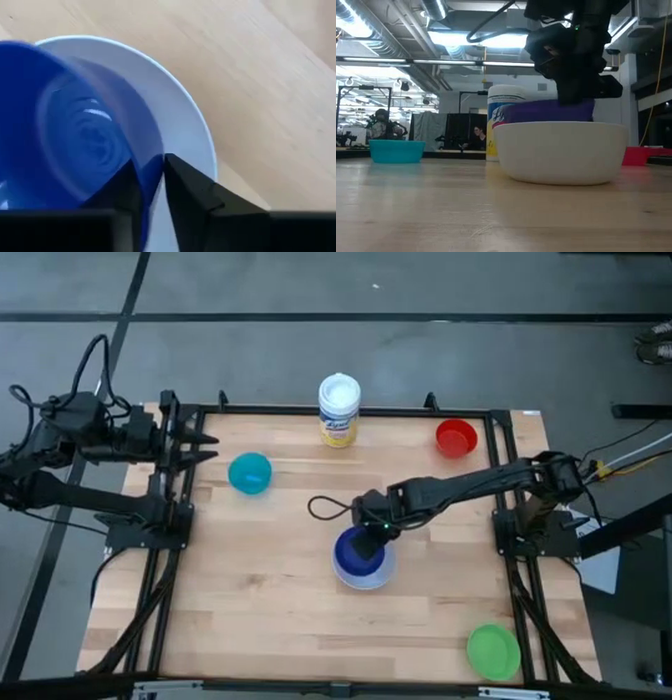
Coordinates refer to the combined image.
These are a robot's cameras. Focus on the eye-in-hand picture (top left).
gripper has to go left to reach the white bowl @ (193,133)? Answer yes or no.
no

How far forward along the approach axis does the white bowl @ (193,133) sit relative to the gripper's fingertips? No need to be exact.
0.07 meters

